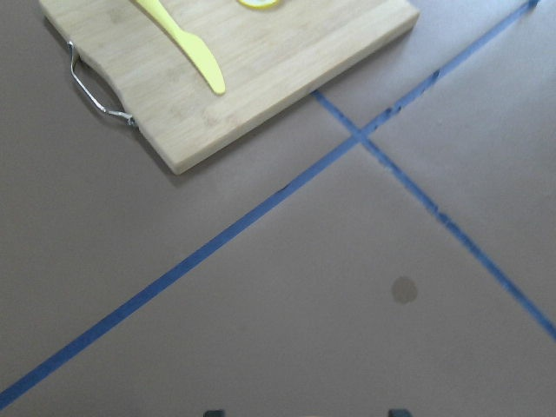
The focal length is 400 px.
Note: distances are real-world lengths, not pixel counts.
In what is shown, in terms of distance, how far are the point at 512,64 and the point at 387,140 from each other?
17.8 cm

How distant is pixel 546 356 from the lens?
30.9cm

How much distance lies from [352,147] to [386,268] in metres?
0.114

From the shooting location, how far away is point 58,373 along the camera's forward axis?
0.907 feet

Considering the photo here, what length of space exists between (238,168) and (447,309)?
205 mm

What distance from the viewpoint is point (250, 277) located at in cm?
31.4

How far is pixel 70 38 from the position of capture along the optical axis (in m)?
0.371

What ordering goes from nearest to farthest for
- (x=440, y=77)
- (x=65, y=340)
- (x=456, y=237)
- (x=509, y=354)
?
(x=65, y=340), (x=509, y=354), (x=456, y=237), (x=440, y=77)

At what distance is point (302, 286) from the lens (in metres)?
0.314

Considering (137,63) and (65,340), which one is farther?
(137,63)

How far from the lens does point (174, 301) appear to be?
0.302m

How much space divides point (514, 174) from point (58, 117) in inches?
16.29

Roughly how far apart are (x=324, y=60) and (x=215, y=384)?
0.971 ft

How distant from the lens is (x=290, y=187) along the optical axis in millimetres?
347

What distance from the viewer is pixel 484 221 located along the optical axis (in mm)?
350

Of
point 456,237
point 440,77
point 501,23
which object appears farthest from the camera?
point 501,23

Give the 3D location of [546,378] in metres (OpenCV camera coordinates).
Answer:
(0.203, 0.127, 0.303)

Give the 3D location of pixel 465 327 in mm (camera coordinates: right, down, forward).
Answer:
(145, 90, 313)

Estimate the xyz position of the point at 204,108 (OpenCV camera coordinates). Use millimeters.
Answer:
(-64, -89, 351)

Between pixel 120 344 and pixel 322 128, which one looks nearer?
pixel 120 344

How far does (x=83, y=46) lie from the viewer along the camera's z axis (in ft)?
1.205

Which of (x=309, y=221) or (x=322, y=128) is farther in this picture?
(x=322, y=128)

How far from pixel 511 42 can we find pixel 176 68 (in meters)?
0.357
